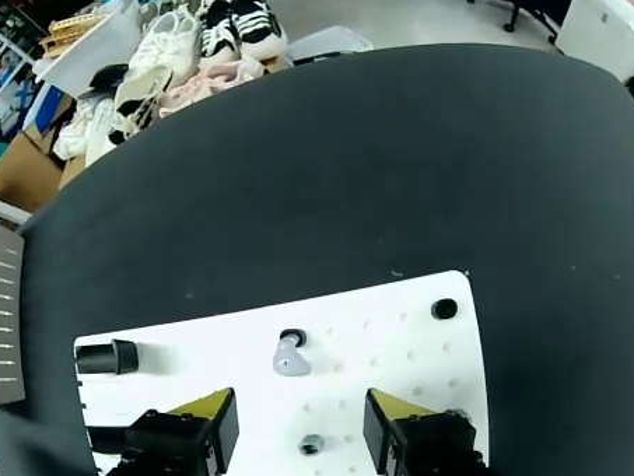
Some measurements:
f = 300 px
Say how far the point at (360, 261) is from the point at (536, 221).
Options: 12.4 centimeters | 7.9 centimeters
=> 12.4 centimeters
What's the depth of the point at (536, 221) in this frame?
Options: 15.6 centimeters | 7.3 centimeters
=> 15.6 centimeters
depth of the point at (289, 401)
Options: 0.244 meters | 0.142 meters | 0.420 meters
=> 0.142 meters
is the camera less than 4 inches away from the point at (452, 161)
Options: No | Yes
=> No
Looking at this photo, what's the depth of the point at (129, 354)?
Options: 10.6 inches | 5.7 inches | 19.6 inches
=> 5.7 inches
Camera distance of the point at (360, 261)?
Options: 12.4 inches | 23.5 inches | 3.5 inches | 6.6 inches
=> 6.6 inches
